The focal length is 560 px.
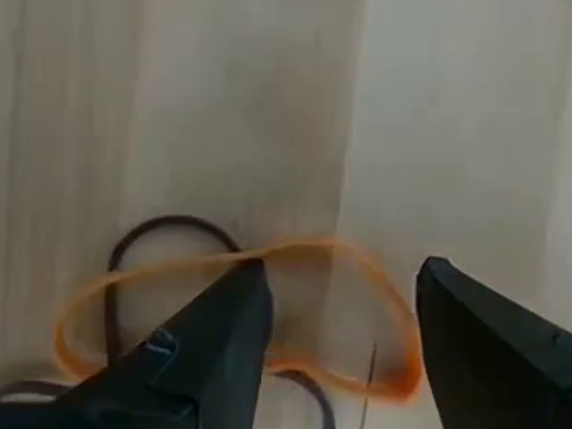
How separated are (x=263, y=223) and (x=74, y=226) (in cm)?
3.8

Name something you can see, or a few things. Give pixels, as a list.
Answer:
- orange rubber band [320, 250]

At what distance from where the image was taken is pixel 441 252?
12.0cm

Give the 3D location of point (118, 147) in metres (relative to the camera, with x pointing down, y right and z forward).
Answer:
(-0.013, -0.034, 0.112)

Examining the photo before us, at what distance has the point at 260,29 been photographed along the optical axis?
113mm

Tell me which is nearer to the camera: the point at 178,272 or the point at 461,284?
the point at 461,284

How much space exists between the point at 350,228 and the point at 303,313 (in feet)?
0.07

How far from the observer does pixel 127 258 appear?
11.4 centimetres

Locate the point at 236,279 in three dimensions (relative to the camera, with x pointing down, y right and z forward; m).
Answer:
(0.011, -0.008, 0.095)

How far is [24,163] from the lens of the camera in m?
0.11

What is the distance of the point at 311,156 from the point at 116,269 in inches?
1.80

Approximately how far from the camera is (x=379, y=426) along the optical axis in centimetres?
12.1

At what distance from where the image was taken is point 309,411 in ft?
0.39

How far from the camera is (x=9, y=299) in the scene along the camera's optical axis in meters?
0.11

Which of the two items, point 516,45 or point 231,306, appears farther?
point 516,45

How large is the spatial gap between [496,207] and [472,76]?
29 mm

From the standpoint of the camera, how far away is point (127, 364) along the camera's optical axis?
0.07 metres
